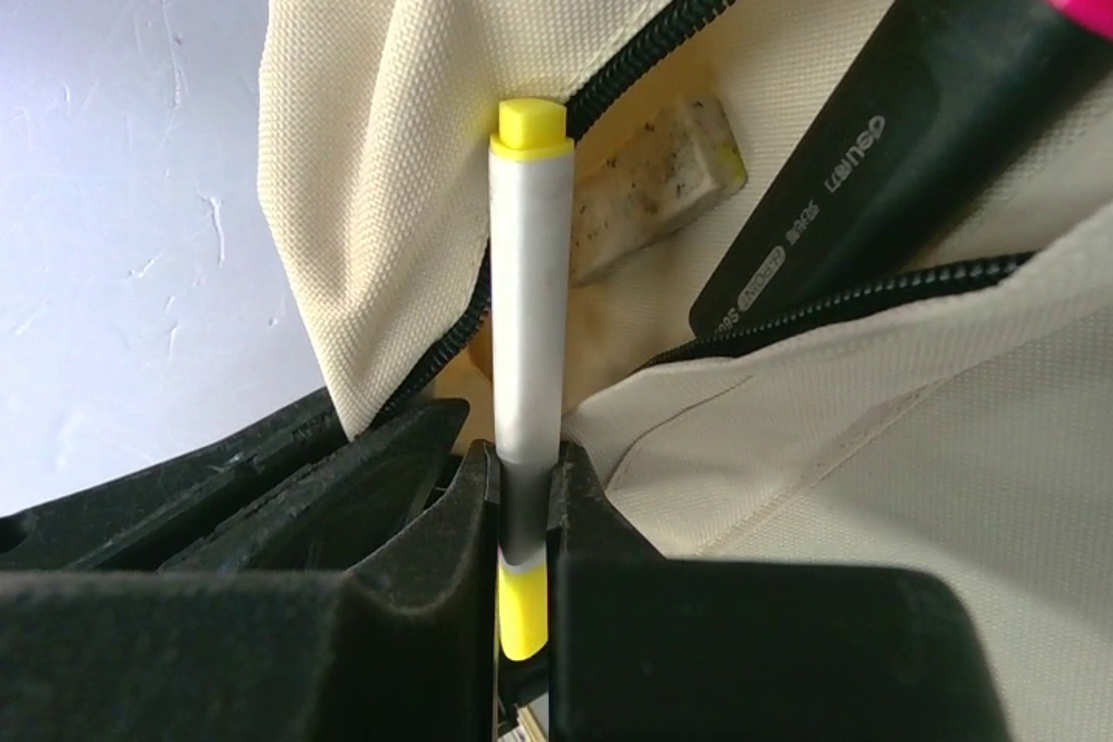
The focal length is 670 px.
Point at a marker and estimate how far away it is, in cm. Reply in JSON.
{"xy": [529, 161], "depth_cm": 9.6}
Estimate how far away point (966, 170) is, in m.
0.087
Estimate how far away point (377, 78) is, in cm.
9.4
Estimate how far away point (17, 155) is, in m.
0.484
